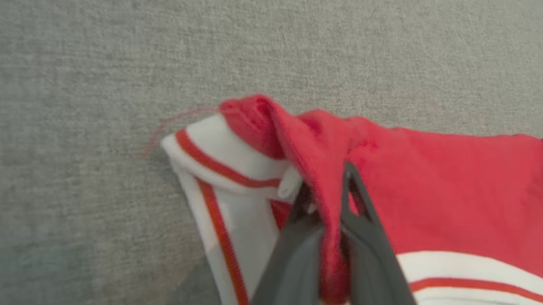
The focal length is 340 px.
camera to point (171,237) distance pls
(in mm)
102 millimeters
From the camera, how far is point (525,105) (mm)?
217 millimeters
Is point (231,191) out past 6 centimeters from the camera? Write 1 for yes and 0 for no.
1
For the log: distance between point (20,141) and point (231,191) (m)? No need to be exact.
0.05 meters
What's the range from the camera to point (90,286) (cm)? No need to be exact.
9 centimeters
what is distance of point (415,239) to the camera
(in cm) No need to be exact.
13 centimeters
